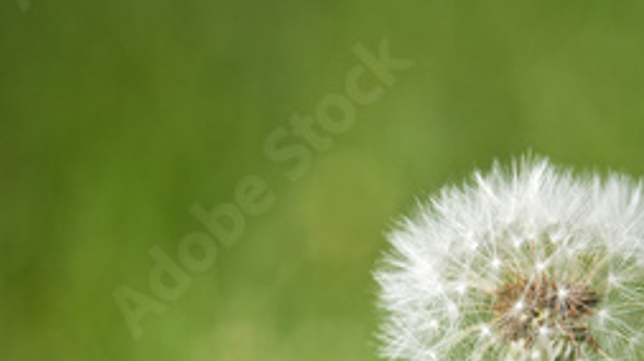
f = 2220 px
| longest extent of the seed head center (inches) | 0.5 |
